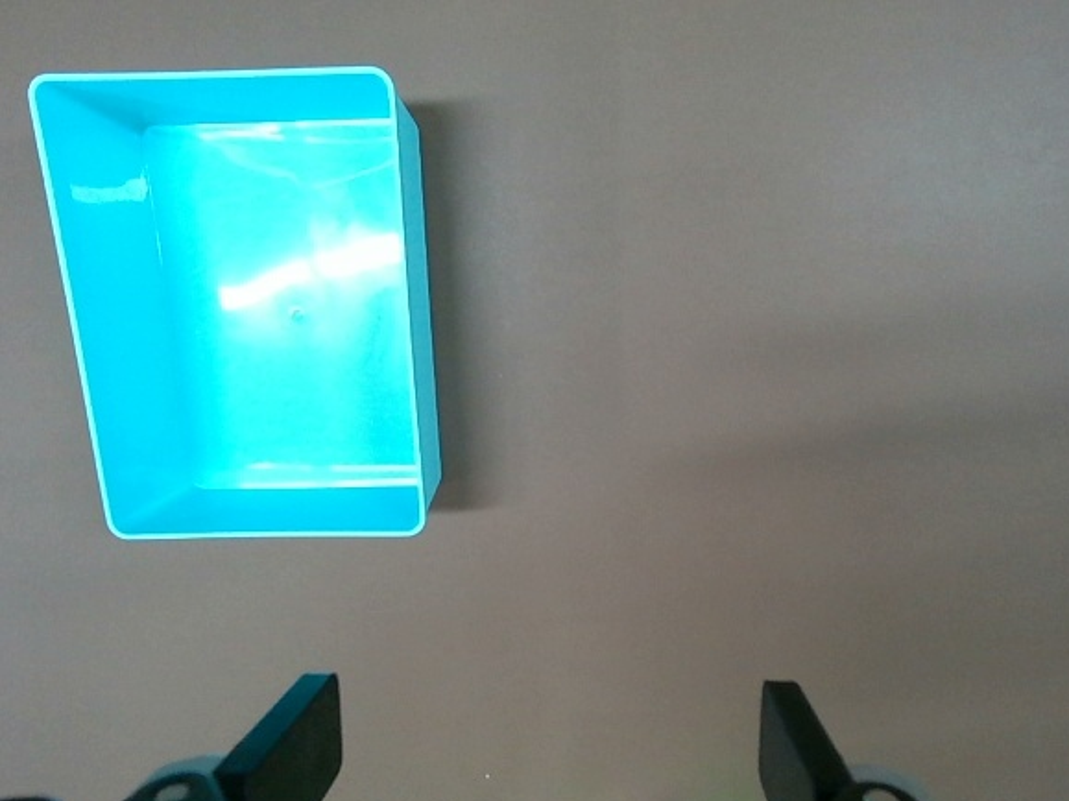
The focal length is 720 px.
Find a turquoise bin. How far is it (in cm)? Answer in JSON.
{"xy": [235, 211], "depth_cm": 57.8}
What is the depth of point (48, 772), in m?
0.693
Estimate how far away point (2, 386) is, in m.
0.608
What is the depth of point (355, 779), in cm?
69.3
